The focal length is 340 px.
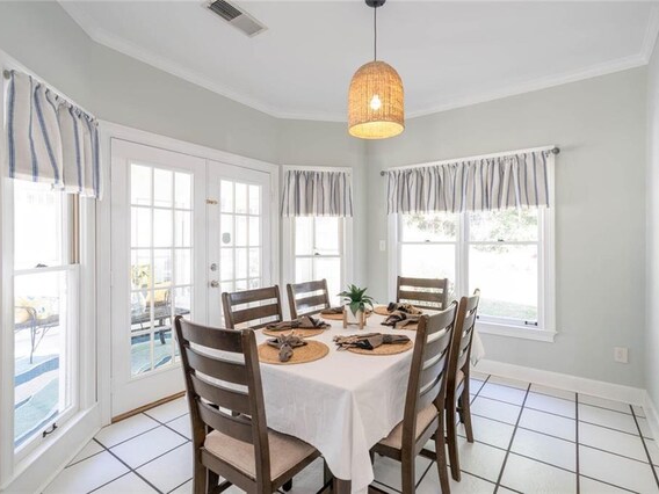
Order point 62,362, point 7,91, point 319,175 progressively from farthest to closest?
point 319,175 > point 62,362 > point 7,91

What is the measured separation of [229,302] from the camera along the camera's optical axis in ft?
6.91

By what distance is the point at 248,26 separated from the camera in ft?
7.77

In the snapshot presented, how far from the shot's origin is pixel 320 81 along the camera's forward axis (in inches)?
126

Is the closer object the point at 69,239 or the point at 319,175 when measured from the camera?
the point at 69,239

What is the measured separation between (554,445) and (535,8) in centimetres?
277

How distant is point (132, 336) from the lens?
8.94 feet

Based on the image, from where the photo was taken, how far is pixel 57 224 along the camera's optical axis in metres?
2.21

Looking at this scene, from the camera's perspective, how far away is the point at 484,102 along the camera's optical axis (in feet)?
11.0

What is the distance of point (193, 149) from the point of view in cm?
306

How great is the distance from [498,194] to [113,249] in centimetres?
327

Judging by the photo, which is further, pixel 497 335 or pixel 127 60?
pixel 497 335

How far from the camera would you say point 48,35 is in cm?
202

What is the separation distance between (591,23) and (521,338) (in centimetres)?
253

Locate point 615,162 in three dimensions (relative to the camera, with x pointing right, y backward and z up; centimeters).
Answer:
(233, -272, 69)

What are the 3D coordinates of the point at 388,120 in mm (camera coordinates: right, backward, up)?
(317, -1845, 685)

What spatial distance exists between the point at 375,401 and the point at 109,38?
116 inches

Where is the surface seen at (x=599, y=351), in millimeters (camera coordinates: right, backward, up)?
(2261, -2805, -878)

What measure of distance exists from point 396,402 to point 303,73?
276 centimetres

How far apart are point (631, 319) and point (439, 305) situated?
1.54m

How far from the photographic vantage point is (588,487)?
1763 millimetres

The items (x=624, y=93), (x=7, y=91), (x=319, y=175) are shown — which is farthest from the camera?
(x=319, y=175)

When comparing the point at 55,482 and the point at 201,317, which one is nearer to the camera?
the point at 55,482
